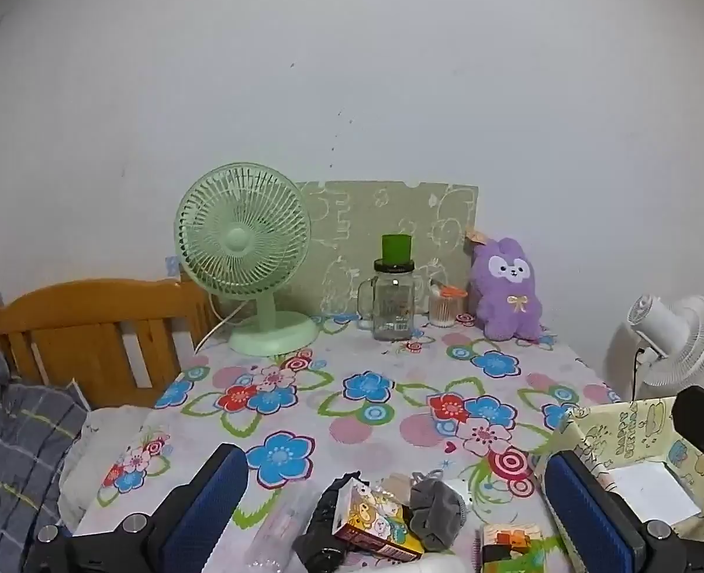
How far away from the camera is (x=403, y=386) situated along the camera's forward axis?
0.50 m

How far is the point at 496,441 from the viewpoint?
1.230ft

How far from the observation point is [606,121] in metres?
0.65

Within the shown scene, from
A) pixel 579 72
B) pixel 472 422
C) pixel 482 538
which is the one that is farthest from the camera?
pixel 579 72

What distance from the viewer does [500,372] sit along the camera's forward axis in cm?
52.8

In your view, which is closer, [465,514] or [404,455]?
[465,514]

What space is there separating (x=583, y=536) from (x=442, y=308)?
0.66 m

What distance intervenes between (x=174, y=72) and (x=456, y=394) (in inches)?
34.12

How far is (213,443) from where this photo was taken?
391 millimetres

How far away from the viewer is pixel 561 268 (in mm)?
753

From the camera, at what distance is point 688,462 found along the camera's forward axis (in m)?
0.23

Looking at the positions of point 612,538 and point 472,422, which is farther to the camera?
point 472,422

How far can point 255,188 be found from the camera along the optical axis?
0.50 meters

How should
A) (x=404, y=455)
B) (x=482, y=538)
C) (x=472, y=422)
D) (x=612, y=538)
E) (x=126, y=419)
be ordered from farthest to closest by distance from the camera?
(x=126, y=419), (x=472, y=422), (x=404, y=455), (x=482, y=538), (x=612, y=538)

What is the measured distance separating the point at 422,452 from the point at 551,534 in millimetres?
173

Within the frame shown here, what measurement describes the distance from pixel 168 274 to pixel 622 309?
1.15m

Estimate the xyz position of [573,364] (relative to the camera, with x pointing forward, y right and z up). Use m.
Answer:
(0.540, 0.390, -0.127)

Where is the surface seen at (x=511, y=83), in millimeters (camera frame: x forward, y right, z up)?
(642, 323, 459)

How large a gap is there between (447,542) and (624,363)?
0.94 metres

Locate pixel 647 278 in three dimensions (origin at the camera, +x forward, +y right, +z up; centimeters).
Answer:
(74.6, 80.0, 6.0)

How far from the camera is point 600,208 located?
2.321 ft

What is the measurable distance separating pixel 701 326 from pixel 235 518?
3.194 feet

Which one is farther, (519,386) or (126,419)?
(126,419)
